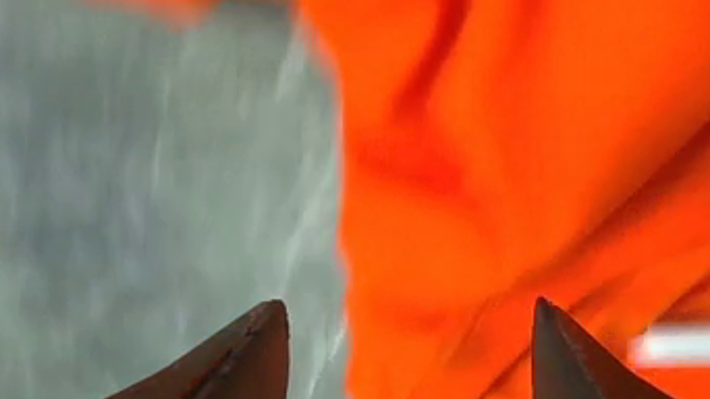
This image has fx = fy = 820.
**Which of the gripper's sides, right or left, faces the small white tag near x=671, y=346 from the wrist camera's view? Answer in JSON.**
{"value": "right"}

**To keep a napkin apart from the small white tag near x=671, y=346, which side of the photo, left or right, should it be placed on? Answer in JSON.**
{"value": "left"}

